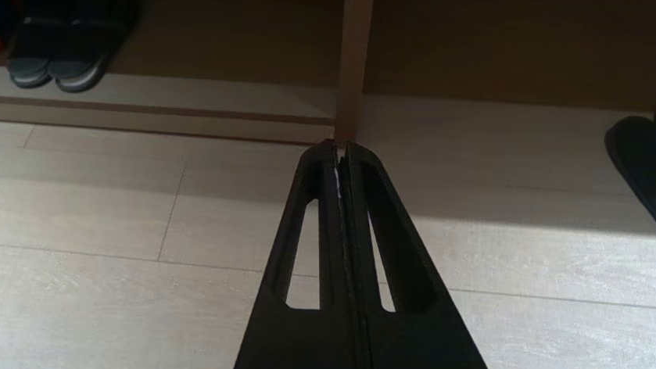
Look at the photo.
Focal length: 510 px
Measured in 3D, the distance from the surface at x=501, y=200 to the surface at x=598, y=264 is 17.0 centimeters.
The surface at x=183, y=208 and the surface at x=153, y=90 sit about 22.3 centimeters from each other.
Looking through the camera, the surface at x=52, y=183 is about 85.4 centimeters away.
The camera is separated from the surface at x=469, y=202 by 86.1 centimeters.
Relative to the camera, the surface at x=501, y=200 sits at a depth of 86.7 centimeters.
